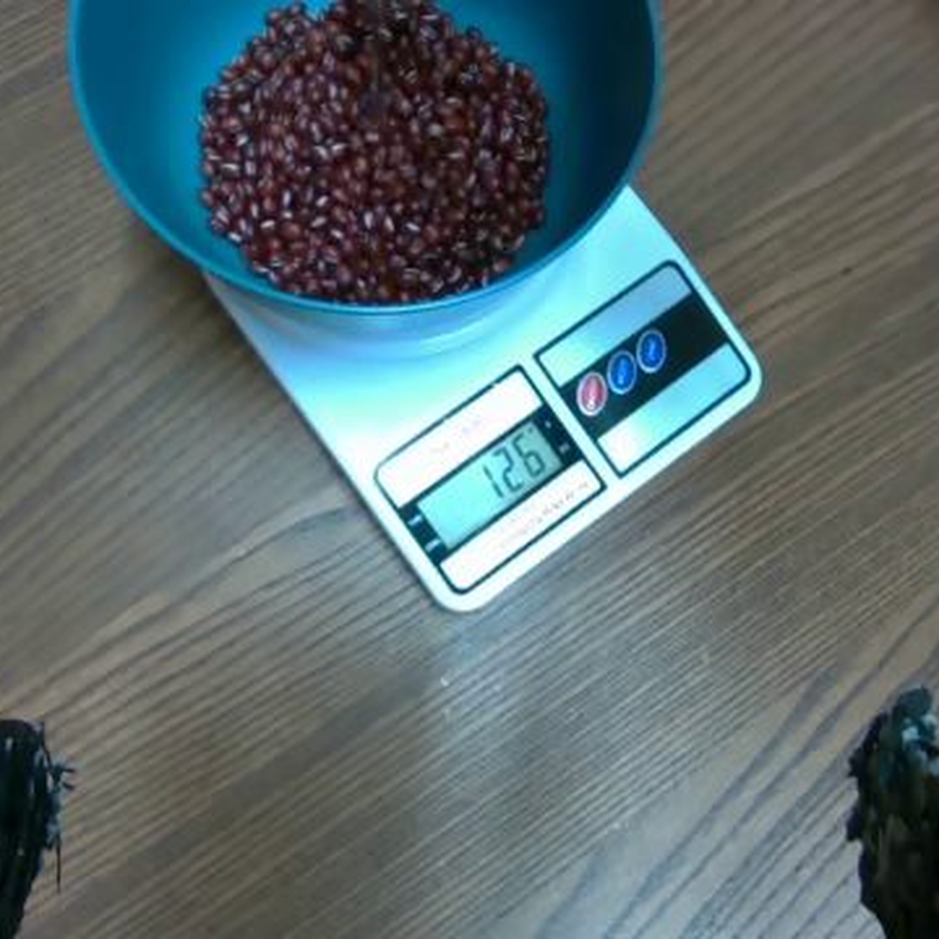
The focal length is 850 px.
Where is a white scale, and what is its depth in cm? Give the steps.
Location: (499, 416)
Edge pixels: (332, 452), (655, 222)
Size in the image = sqrt((655 - 332)**2 + (452 - 222)**2) = 397 px
Physical size ~ 14.9 cm
Depth = focal length * physical size / size in the image = 850 * 14.9 / 397 = 31.9 cm
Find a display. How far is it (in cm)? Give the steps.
Location: (504, 473)
Edge pixels: (433, 525), (550, 441)
Size in the image = sqrt((550 - 433)**2 + (525 - 441)**2) = 144 px
Physical size ~ 5.2 cm
Depth = focal length * physical size / size in the image = 850 * 5.2 / 144 = 30.7 cm
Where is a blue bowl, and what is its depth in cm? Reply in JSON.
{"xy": [152, 48], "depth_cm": 26.2}
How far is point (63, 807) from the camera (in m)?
0.289
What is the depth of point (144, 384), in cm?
31.8
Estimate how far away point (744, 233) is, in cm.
34.8
